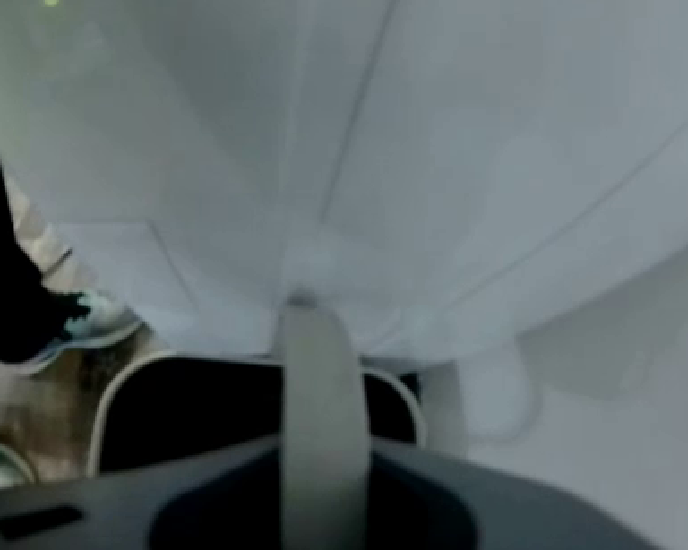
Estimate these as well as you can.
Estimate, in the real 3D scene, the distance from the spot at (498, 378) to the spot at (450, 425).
4 inches or so.
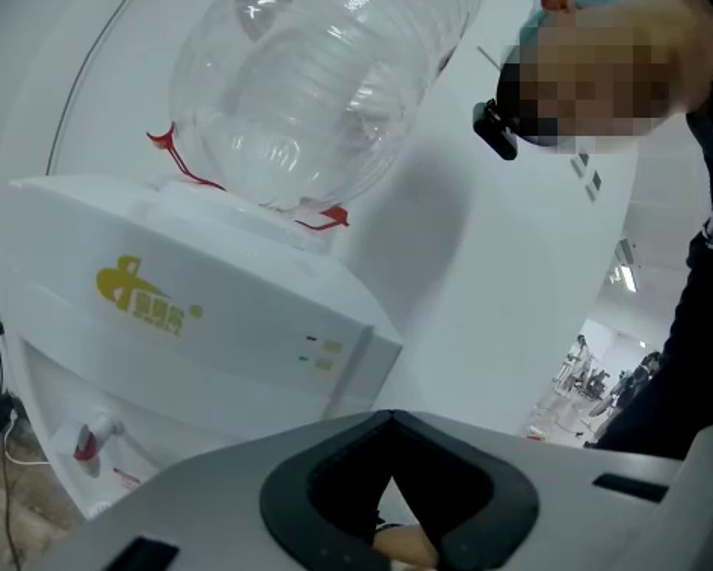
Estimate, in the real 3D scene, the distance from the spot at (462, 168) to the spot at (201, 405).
19 inches or so.
